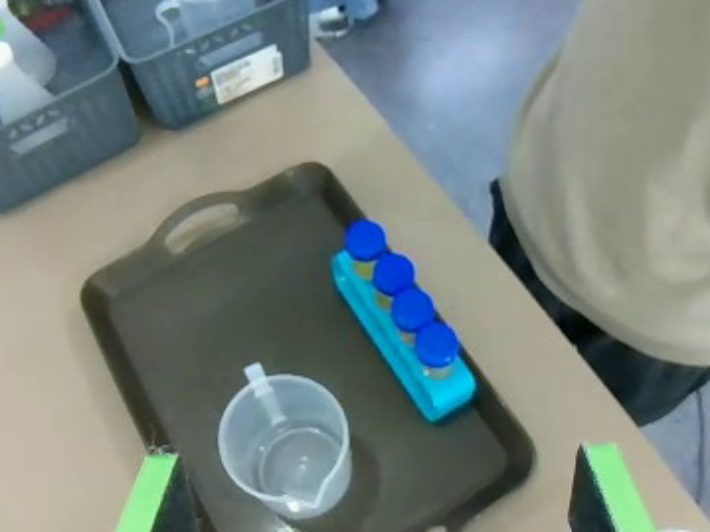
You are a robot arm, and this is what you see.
Pixel column 97, row 287 is how far from the camera (centimetres)? Roughly is fine. Leave out the unit. -> 69
Between pixel column 550, row 353 and the blue rack at column 418, row 370, what's the distance (centimetres)? Roughly is fine. Leave out the unit. -> 14
Along the viewing direction, how far away is the blue rack at column 418, row 370 (centimetres)? Roughly is fine. Leave out the unit. -> 59
distance from pixel column 408, row 22 to pixel column 558, row 30 (centimetres)? Roughly is fine. Leave out the unit. -> 48
